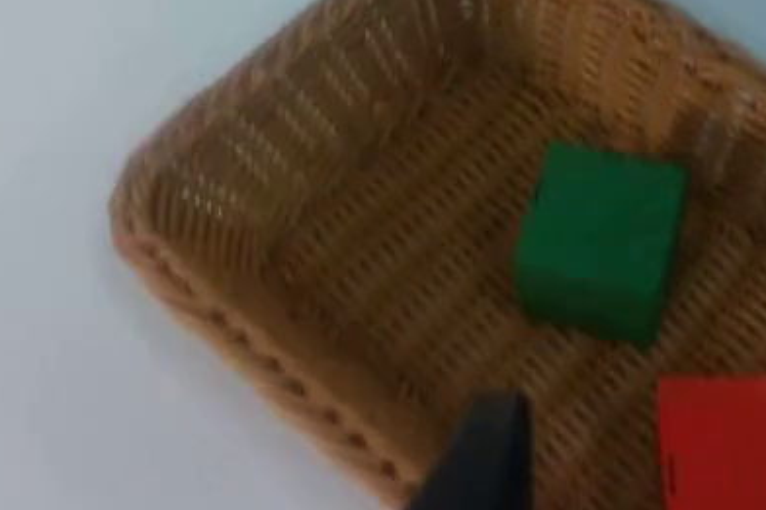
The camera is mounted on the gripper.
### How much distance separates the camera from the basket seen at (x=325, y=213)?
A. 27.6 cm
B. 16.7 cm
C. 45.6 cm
C. 45.6 cm

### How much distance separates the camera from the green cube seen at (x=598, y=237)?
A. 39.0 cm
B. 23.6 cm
A. 39.0 cm

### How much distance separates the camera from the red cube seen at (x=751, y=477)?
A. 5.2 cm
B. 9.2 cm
B. 9.2 cm

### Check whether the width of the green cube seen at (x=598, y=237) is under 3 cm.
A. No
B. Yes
A. No

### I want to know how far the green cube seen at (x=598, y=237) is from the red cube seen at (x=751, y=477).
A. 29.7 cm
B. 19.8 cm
A. 29.7 cm

